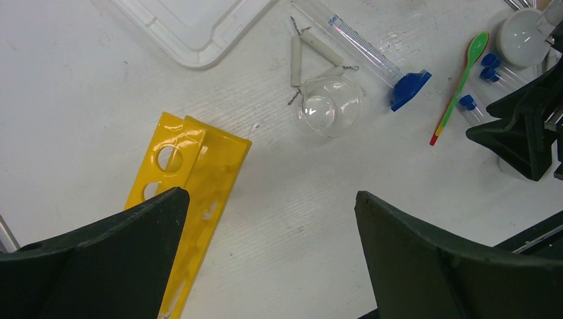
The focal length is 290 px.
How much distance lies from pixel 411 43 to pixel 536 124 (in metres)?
0.17

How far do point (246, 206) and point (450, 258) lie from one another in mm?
282

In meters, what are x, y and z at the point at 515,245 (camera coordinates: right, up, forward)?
(0.311, -0.109, 0.375)

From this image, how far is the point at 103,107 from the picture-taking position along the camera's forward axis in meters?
0.31

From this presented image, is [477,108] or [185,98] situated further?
[477,108]

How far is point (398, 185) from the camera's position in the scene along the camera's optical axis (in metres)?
0.35

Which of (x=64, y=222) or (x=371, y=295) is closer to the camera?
(x=64, y=222)

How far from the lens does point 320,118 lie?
33.5cm

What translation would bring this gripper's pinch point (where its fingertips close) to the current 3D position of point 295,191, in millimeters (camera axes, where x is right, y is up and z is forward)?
(24, -16, 190)

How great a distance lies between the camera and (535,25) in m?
0.33

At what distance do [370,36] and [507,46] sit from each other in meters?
0.16

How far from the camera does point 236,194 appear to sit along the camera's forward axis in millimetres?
333

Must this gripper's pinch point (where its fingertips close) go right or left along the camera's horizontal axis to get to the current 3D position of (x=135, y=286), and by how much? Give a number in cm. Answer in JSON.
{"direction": "left", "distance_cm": 4.4}

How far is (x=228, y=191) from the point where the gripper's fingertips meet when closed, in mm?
183

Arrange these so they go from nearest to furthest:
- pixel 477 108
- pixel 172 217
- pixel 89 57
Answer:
pixel 172 217
pixel 89 57
pixel 477 108

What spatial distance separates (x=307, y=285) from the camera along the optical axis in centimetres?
35.0

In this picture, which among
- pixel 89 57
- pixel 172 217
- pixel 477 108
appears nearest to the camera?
pixel 172 217

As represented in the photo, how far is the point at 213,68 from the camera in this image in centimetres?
32.0

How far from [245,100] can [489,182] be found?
0.32m

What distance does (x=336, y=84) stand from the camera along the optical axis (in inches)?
13.15

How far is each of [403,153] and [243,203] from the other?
0.20 metres

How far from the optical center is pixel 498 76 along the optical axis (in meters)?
0.35

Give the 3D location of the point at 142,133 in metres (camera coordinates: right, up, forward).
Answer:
(-0.153, 0.032, 0.318)

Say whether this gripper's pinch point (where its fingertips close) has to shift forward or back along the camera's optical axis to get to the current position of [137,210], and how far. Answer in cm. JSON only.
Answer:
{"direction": "back", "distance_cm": 4.3}

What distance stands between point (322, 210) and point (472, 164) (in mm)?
199

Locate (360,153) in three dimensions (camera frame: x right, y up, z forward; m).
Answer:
(0.096, 0.011, 0.344)
